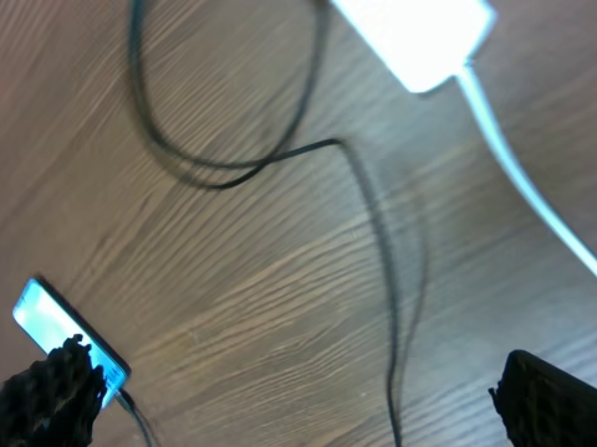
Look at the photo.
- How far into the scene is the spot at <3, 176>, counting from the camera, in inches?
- 17.8 in
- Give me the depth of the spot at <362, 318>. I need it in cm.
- 34.1 cm
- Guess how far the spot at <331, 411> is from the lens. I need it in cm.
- 37.3 cm
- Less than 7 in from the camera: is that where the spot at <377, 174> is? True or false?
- false
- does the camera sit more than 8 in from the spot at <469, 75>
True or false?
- true
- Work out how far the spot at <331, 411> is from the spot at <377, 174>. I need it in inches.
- 8.8 in
